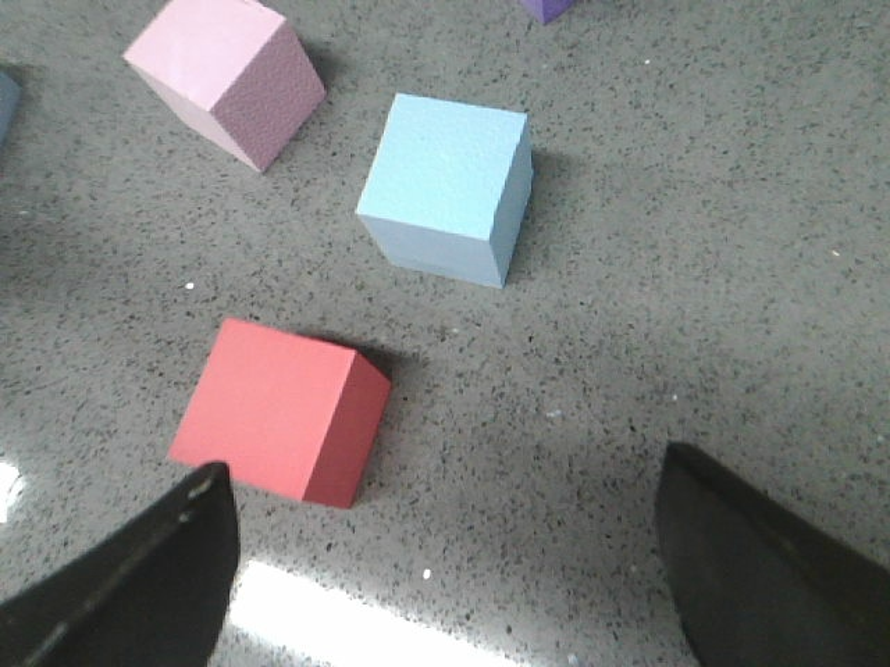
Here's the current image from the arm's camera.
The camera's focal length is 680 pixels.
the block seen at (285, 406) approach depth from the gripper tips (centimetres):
14.3
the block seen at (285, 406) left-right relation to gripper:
left
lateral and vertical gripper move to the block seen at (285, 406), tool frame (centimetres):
left 6.5, down 5.7
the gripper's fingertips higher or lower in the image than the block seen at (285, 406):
lower
